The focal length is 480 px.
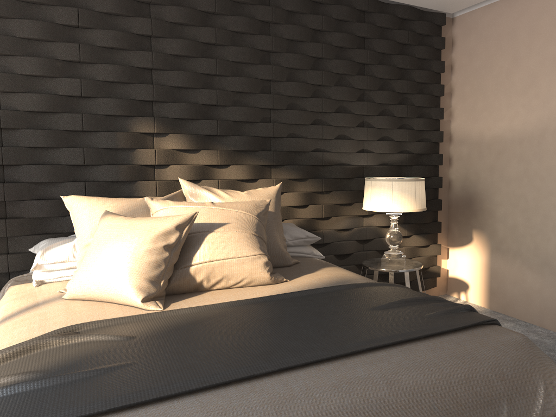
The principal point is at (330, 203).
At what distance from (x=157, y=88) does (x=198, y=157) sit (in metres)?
0.50

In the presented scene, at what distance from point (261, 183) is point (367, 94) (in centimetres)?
115

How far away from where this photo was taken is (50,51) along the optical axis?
2.71 m

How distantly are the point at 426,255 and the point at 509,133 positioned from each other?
4.07ft

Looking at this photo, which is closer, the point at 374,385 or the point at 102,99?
the point at 374,385

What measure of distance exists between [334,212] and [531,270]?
61.0 inches

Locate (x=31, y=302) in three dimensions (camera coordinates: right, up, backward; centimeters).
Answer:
(-132, -43, -210)

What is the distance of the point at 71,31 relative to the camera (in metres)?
2.76

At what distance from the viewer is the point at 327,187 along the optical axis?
3633 millimetres

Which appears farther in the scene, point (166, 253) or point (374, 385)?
point (166, 253)

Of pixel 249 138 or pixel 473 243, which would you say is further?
pixel 473 243

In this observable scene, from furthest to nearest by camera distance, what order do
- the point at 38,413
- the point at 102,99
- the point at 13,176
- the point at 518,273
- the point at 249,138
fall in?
the point at 518,273 → the point at 249,138 → the point at 102,99 → the point at 13,176 → the point at 38,413

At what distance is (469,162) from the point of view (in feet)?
13.5

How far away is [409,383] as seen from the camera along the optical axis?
143 centimetres

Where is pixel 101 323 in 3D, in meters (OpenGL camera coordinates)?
(-0.81, -0.42, -1.68)

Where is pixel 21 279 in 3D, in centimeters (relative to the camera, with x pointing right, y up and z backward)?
(-167, -41, -258)

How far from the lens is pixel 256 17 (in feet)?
10.8

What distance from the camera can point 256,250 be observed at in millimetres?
2274

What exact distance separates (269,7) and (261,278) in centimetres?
201

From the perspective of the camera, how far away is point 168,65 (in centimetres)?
302

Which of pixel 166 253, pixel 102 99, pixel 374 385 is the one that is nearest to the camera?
pixel 374 385

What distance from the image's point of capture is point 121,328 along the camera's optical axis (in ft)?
5.44

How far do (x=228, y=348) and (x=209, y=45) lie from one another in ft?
7.50
